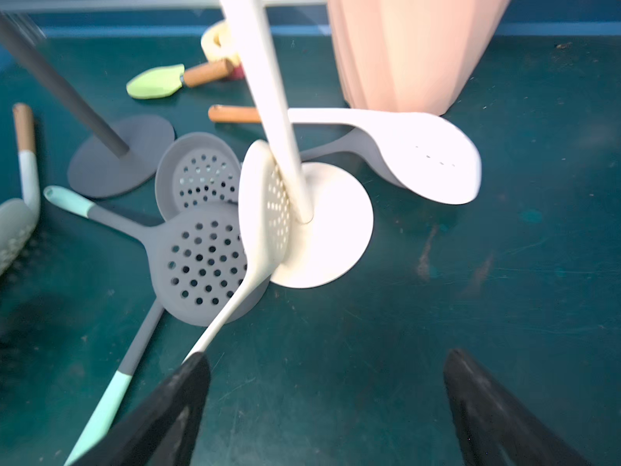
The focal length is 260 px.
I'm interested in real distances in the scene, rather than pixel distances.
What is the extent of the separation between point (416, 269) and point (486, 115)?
0.757 feet

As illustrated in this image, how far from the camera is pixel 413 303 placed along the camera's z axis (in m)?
0.230

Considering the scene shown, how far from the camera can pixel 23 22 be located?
533mm

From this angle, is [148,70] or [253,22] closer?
[253,22]

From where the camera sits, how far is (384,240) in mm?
260

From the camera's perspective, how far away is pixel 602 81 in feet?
1.082

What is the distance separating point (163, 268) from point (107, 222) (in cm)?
12.6

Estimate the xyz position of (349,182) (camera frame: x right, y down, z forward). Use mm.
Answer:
(44, -54, 291)

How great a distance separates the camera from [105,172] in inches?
13.65

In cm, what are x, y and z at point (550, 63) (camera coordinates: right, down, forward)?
(35.3, -23.1, 35.8)

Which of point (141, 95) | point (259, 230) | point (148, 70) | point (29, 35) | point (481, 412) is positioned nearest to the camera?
point (481, 412)

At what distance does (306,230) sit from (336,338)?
0.330 feet

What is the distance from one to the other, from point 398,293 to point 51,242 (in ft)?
1.254

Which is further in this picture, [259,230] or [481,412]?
[259,230]

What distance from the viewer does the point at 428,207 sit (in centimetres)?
27.1

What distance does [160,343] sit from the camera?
0.240 m

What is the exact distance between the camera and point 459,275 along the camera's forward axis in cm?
23.6
